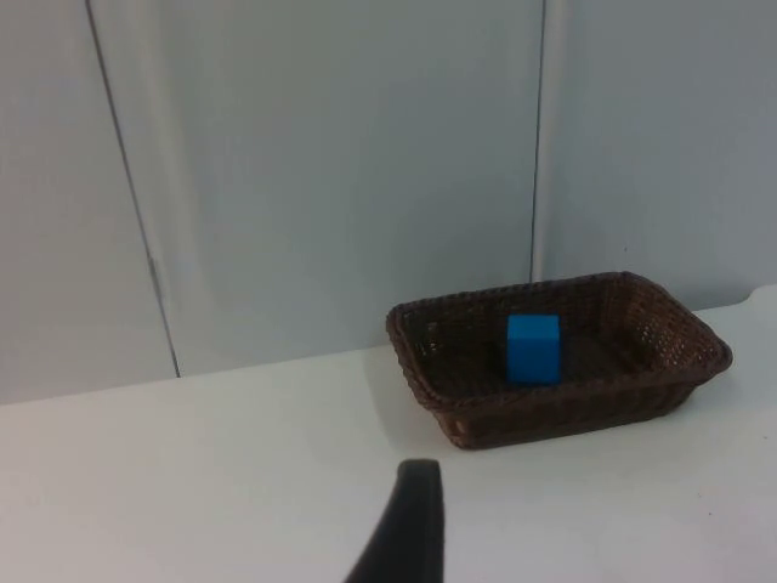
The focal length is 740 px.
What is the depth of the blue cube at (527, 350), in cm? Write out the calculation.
Actual size ≈ 5.0 cm
Edge pixels: (506, 350), (560, 350)
Size in pixels = 560 − 506 = 54 px
Distance = focal length × actual size / size in pixels = 740 × 5.0 / 54 = 68.5 cm
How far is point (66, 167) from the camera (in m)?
0.66
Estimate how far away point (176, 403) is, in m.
0.76
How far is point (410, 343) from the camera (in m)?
0.72
